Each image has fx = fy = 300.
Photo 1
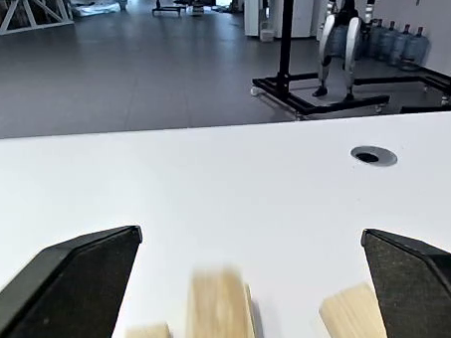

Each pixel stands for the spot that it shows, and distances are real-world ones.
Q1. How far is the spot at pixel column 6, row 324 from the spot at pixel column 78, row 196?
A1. Roughly 12.2 inches

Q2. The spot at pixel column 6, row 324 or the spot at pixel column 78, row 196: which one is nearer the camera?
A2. The spot at pixel column 6, row 324

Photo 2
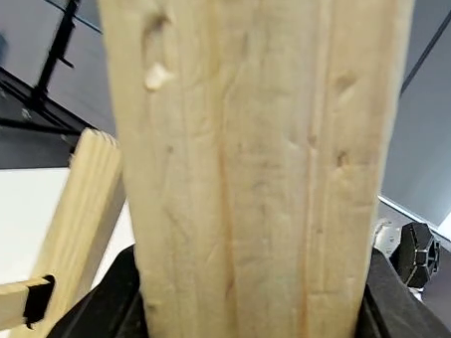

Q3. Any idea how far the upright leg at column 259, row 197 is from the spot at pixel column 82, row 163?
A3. Roughly 7.0 inches

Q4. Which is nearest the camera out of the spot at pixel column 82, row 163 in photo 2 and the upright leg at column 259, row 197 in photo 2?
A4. The upright leg at column 259, row 197 in photo 2

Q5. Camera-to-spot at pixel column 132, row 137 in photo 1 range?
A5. Roughly 18.0 inches

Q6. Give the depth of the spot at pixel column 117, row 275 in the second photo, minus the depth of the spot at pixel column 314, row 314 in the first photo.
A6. -5.1 inches

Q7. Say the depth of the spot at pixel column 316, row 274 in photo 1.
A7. Roughly 8.9 inches

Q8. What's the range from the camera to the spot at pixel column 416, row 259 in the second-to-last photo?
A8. Roughly 2.5 inches

